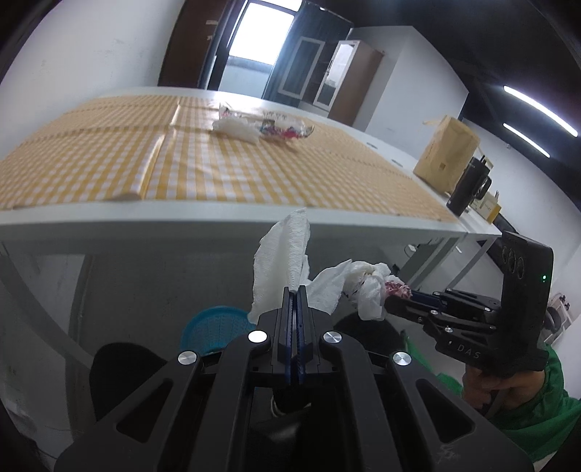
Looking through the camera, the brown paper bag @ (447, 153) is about 72.0 centimeters away.
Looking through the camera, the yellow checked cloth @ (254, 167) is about 30.8 centimeters away.
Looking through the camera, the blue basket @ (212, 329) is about 66.7 centimeters away.
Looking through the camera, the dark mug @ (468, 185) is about 57.0 centimeters away.
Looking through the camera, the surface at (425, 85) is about 210.9 centimeters away.
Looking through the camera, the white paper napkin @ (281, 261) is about 14.4 centimeters away.
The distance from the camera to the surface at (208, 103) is 63.3 centimeters.
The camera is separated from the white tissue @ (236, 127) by 37.6 centimeters.
